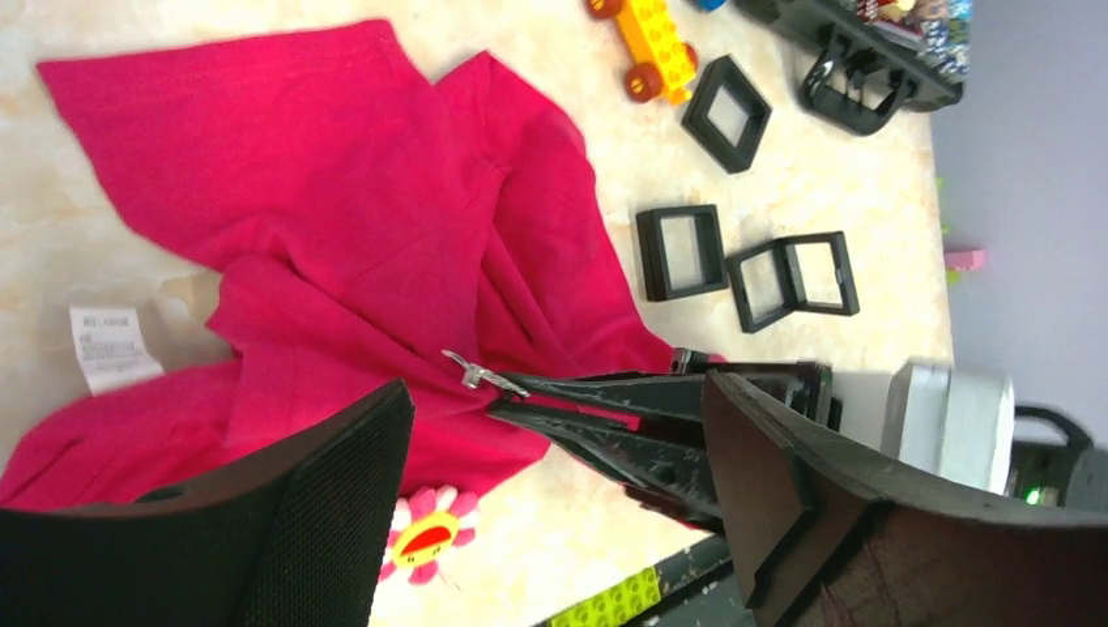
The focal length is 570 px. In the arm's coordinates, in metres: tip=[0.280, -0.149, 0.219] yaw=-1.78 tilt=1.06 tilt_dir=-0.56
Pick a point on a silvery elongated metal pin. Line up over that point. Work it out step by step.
Silvery elongated metal pin: pixel (478, 372)
Where the gripper would land: (370, 374)
Gap right in the image: about 0.015 m
Gap up in the image: about 0.003 m
Image right, in the arm's axes = (cos(yaw), sin(yaw)) = (cos(-1.78), sin(-1.78)) = (-0.208, -0.978)
Image up, in the arm's axes = (-sin(yaw), cos(yaw)) = (0.978, -0.208)
Move = gap right * image right + gap up * image up = 0.015 * (-0.208, -0.978) + 0.003 * (0.978, -0.208) = (0.000, -0.015) m
New position = tip + move = (0.280, -0.149) + (0.000, -0.015) = (0.280, -0.164) m
Length of the move = sqrt(0.000^2 + (-0.015)^2) = 0.015 m
Already lined up (within 0.02 m)? 0.015 < 0.02, so yes
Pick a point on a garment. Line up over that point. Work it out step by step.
Garment: pixel (379, 195)
Where the gripper would land: (370, 374)
Gap right in the image: about -0.001 m
Gap up in the image: about 0.102 m
Image right, in the arm's axes = (cos(yaw), sin(yaw)) = (cos(-1.78), sin(-1.78)) = (-0.208, -0.978)
Image up, in the arm's axes = (-sin(yaw), cos(yaw)) = (0.978, -0.208)
Move = gap right * image right + gap up * image up = -0.001 * (-0.208, -0.978) + 0.102 * (0.978, -0.208) = (0.100, -0.020) m
New position = tip + move = (0.280, -0.149) + (0.100, -0.020) = (0.380, -0.169) m
Length of the move = sqrt(0.100^2 + (-0.020)^2) = 0.102 m
Already lined up (within 0.02 m)? 0.102 >= 0.02, so no
